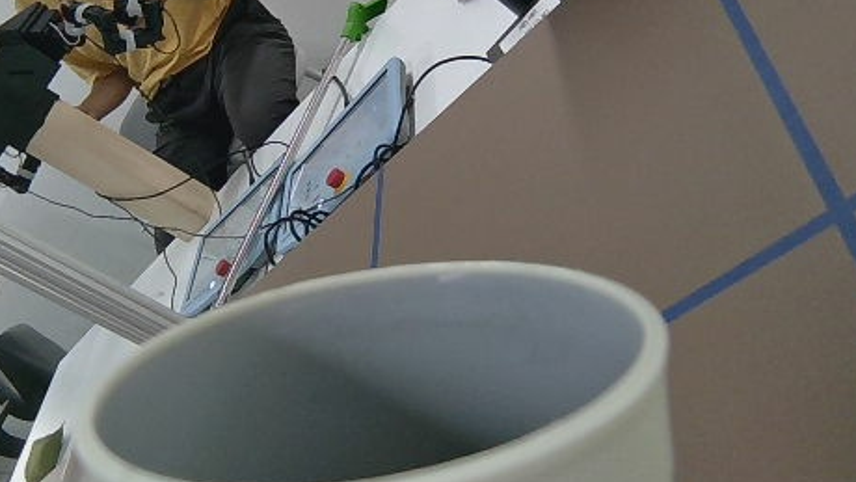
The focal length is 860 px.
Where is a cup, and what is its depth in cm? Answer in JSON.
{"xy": [406, 443], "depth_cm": 16.7}
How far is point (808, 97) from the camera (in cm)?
49.7
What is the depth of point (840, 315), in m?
0.407
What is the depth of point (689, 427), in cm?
44.4
